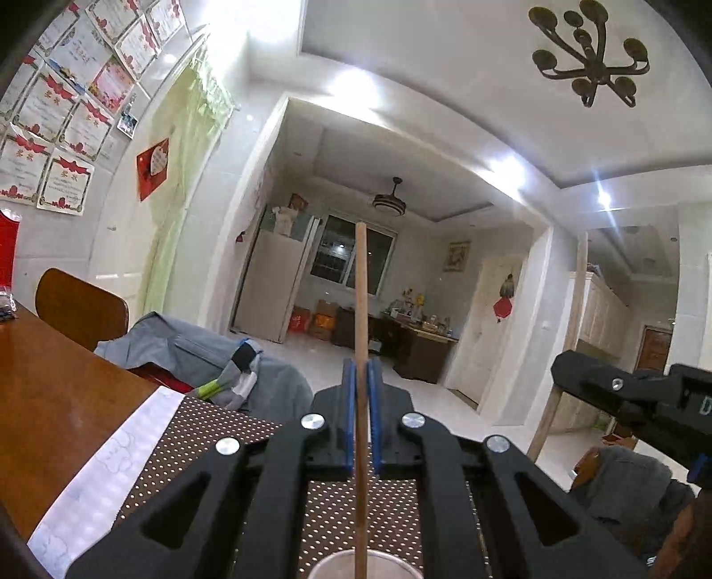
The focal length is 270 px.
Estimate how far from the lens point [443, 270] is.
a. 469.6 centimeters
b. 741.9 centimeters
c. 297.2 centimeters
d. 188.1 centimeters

a

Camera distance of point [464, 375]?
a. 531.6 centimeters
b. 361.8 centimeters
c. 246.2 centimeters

b

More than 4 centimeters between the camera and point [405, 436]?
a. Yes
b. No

a

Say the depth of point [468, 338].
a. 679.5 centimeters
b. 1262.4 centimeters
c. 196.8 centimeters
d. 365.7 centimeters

d

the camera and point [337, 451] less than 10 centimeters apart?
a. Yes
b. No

a

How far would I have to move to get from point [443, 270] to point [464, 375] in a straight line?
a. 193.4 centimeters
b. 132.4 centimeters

a

